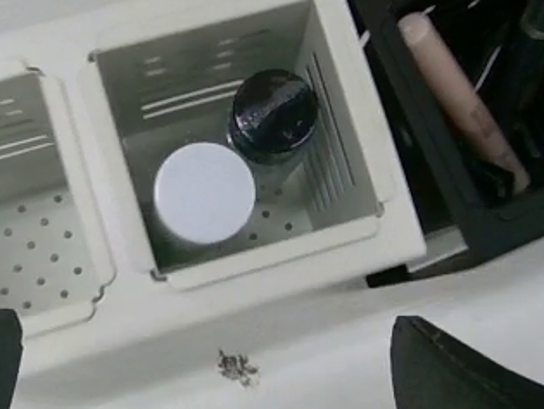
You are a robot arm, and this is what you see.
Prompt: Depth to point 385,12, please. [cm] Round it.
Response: ~23 centimeters

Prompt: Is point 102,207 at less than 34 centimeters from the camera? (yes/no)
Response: yes

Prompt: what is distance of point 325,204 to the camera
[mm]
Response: ~285 millimeters

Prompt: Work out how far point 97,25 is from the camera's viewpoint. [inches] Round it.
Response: ~8 inches

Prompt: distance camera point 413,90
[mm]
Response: ~225 millimeters

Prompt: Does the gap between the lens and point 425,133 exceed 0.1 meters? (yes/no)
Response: yes

